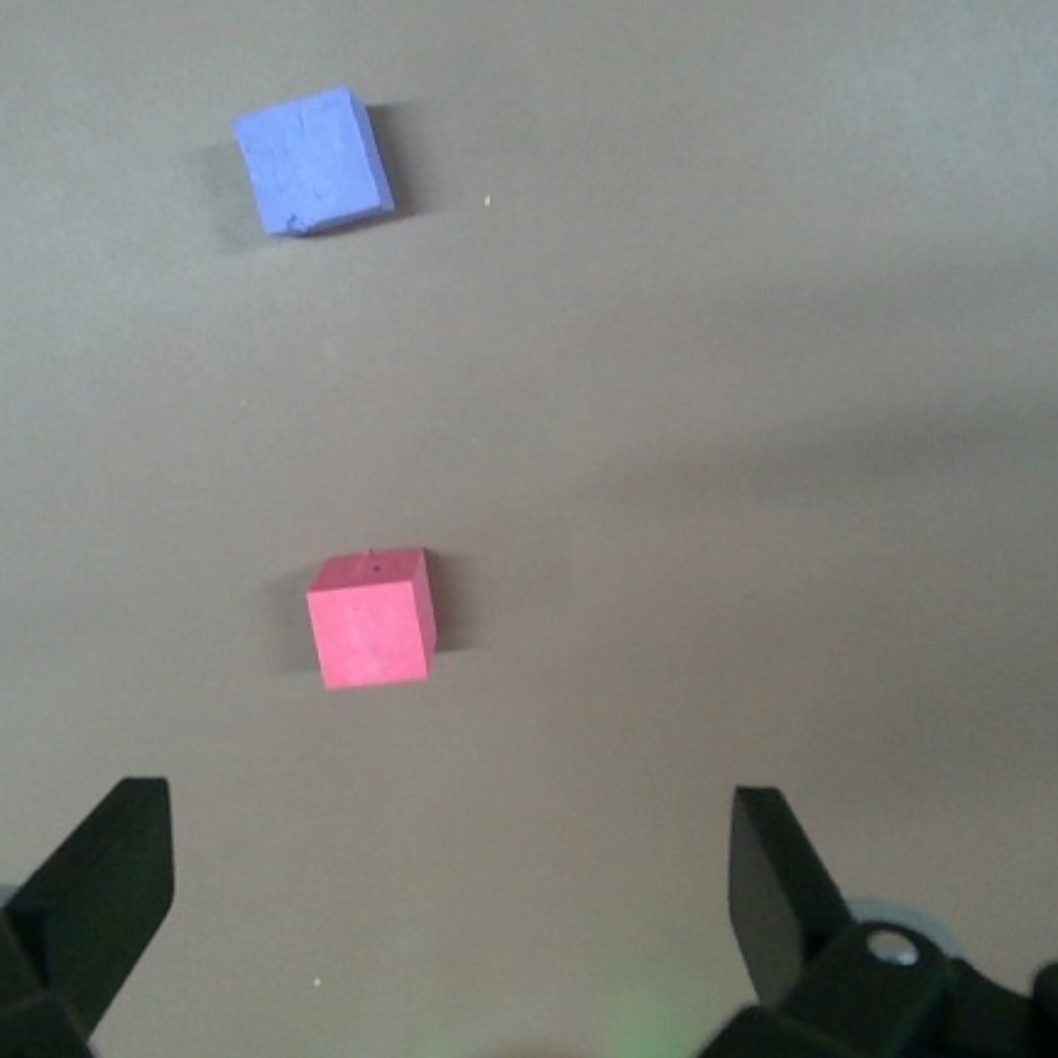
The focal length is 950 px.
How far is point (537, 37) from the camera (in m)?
0.513
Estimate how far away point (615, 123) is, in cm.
52.3
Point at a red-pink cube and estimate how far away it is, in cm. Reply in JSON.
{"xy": [371, 620], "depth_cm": 53.0}
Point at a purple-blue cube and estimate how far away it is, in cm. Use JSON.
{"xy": [314, 162], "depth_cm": 47.3}
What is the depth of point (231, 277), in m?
0.543
